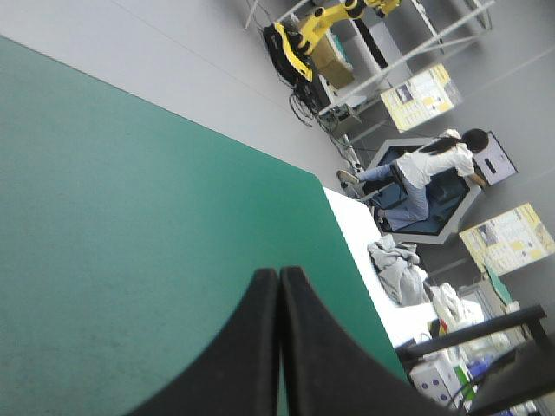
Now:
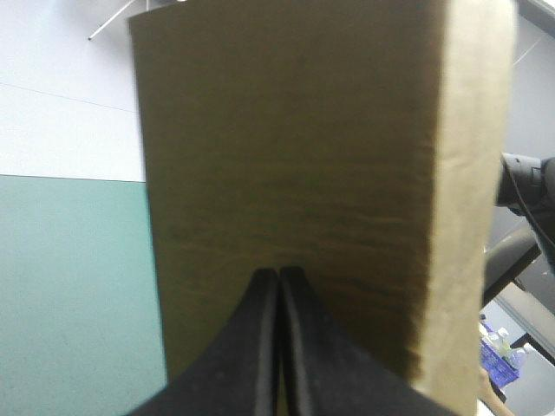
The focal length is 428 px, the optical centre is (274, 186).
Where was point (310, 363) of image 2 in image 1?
on the gripper
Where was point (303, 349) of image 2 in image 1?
on the gripper
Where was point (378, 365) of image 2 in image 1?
on the gripper
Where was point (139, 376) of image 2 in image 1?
hidden
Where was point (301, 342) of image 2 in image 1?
on the gripper
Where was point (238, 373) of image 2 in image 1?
on the gripper
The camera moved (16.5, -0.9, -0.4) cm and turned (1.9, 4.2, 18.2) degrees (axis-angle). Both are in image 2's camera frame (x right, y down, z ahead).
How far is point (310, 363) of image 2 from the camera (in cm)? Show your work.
Same point in image 1: it moves with the camera, so can't triangulate
Estimated depth ≈ 7.2 cm
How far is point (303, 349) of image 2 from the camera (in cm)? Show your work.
Same point in image 1: it moves with the camera, so can't triangulate
Estimated depth ≈ 7.7 cm
